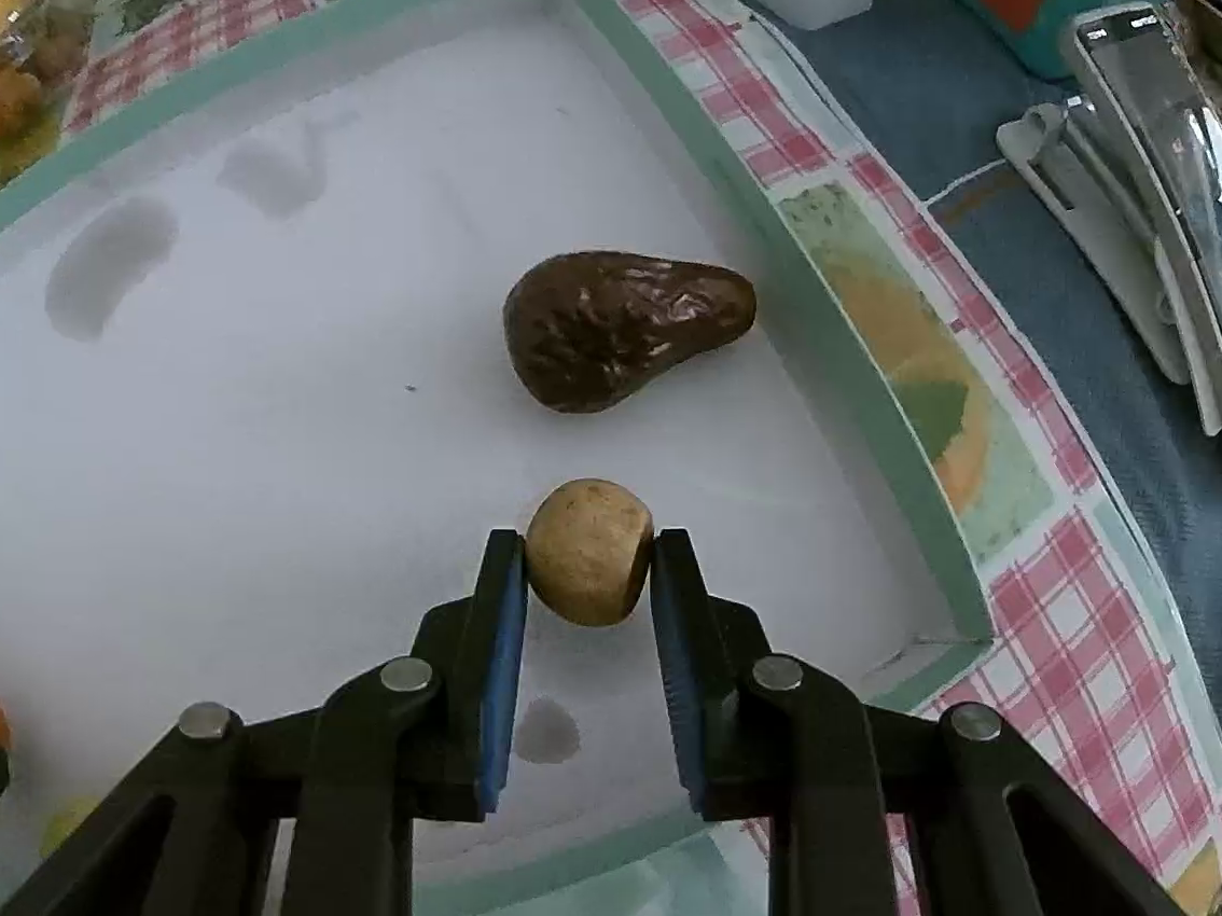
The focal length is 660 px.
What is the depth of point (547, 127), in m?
0.183
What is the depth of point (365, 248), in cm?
17.1
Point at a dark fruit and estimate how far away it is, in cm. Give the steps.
Location: (593, 323)
Endpoints: (514, 367), (707, 264)
Size in the image = sqrt((707 - 514)^2 + (367 - 264)^2) = 219 px
Actual size ≈ 4.7 cm
Depth = focal length * actual size / size in the image = 660 * 4.7 / 219 = 14.2 cm
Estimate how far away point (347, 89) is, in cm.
19.3
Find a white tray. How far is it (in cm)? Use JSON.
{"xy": [197, 411], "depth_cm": 15.6}
